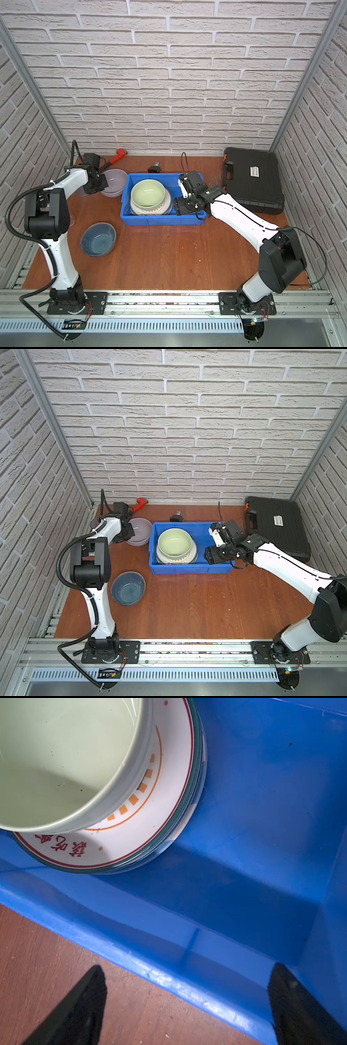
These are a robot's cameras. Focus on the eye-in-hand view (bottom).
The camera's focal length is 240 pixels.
From the wrist camera's point of view, how high or low is the teal-rimmed lettered plate near <176, 776> relative to the gripper's aim?
Up: 5 cm.
How far does the hand need to go straight ahead to be even with the teal-rimmed lettered plate near <176, 776>?
14 cm.
